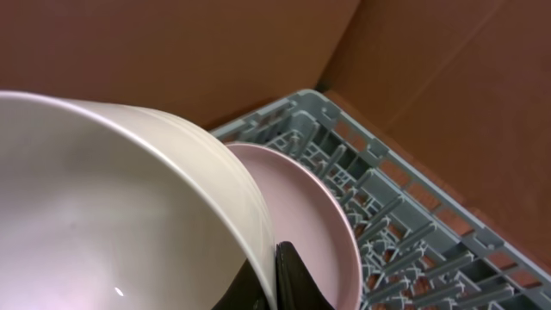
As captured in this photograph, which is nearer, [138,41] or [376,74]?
[138,41]

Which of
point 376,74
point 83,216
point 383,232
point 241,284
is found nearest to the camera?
point 241,284

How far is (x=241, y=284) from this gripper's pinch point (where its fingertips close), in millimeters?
31

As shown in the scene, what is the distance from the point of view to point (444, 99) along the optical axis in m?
0.525

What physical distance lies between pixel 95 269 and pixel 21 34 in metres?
0.179

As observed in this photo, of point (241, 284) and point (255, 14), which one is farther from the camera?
point (255, 14)

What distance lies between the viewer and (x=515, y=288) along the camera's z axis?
36.3 cm

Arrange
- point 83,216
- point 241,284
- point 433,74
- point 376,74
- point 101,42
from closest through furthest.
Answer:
point 241,284, point 83,216, point 101,42, point 433,74, point 376,74

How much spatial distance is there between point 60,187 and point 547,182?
676 millimetres

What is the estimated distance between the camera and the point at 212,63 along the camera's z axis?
0.352 m

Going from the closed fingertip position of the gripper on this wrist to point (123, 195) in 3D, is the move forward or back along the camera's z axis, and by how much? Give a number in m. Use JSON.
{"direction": "forward", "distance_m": 0.036}

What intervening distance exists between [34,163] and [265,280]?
0.345ft

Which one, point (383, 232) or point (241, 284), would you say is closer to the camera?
point (241, 284)

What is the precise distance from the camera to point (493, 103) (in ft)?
1.578

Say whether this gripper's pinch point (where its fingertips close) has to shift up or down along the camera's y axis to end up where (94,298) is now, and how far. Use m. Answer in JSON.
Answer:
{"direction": "down", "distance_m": 0.032}

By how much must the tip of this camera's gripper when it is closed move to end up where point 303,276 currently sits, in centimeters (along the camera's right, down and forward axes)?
(0.8, -0.5, -2.7)

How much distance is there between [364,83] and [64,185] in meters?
0.593

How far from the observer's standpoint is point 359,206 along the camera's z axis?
40.4cm

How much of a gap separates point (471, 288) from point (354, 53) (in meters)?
0.459

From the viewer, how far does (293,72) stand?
0.507 m

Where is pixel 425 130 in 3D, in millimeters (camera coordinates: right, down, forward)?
(315, -48, 573)

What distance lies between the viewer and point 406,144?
60.9 cm

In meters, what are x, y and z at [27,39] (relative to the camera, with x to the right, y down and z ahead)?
(-0.176, -0.082, 0.199)

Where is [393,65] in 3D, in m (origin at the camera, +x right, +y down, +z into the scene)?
(0.241, -0.176, 0.553)

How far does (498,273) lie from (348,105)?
41.0 centimetres

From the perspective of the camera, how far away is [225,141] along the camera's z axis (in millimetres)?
368

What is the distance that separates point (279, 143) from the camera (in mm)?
438
